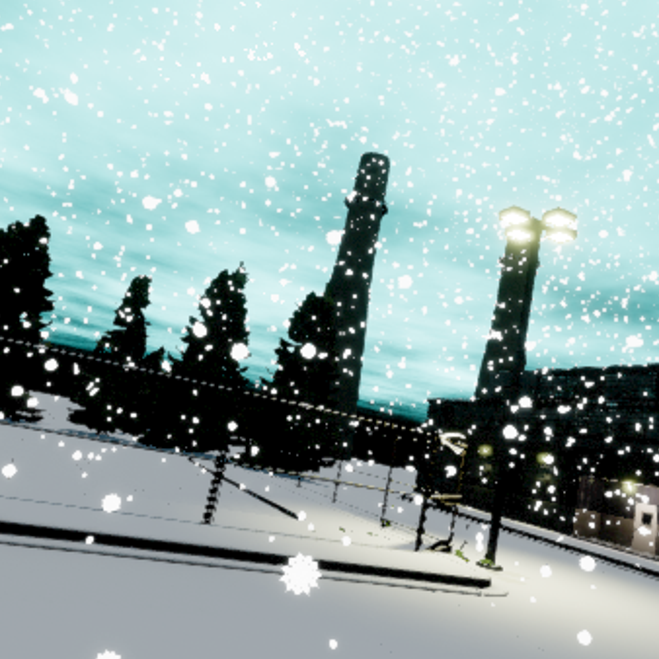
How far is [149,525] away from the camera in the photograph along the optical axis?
12386 millimetres

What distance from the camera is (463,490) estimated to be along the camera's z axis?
4541 centimetres

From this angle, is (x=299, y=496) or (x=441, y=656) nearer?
(x=441, y=656)

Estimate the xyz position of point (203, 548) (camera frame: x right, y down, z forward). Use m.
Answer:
(-2.23, 3.98, 11.43)

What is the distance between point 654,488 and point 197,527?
94.7 feet

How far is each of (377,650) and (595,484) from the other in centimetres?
3211

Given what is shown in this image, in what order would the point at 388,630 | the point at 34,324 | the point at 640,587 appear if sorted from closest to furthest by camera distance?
the point at 388,630, the point at 640,587, the point at 34,324

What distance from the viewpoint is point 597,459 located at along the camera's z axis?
34.7 meters

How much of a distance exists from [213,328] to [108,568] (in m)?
34.2

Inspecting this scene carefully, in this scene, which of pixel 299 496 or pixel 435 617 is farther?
pixel 299 496

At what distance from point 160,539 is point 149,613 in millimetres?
3371

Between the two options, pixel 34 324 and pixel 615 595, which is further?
pixel 34 324

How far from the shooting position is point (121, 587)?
8.78m

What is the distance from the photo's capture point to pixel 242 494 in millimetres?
23282

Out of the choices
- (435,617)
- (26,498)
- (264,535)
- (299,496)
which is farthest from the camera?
(299,496)

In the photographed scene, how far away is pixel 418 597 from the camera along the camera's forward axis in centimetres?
1173

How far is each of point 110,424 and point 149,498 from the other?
2776 centimetres

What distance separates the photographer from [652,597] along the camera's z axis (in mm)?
17701

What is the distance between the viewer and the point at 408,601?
11.2 metres

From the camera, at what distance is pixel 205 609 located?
8468 mm

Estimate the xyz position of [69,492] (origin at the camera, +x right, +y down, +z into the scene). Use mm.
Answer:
(-5933, 3768, 14698)

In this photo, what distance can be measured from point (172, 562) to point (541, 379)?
128 ft

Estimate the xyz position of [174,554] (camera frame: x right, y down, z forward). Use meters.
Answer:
(-2.67, 3.95, 11.09)
